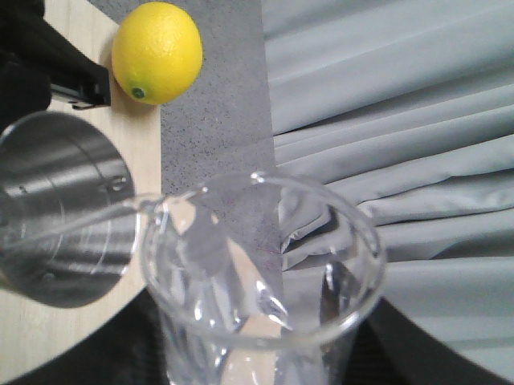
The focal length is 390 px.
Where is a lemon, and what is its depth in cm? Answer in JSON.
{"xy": [157, 55], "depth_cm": 26.8}
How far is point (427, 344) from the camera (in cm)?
7.4
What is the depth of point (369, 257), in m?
0.12
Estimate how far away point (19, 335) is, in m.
0.20
